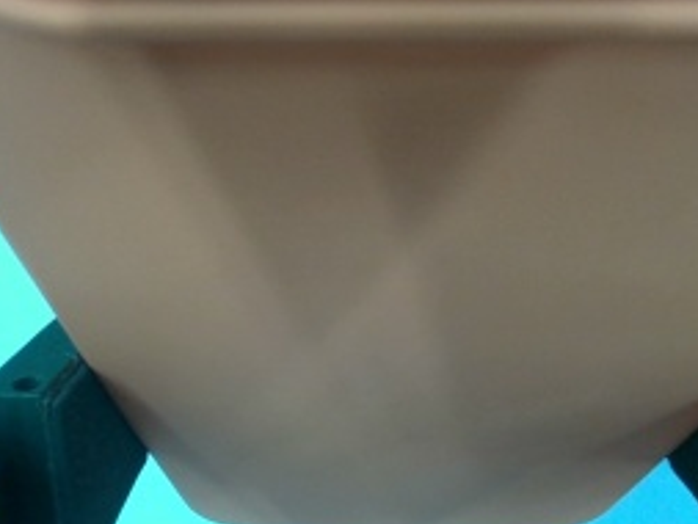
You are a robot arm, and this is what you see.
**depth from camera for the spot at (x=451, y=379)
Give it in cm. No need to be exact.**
6 cm.

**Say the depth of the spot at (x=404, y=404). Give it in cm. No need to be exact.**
7 cm.

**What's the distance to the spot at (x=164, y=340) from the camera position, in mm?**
63 mm.

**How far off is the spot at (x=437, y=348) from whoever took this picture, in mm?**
61 mm.

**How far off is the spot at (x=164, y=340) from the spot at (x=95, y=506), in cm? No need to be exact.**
3 cm.

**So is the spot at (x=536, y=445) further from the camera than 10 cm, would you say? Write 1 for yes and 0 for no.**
0

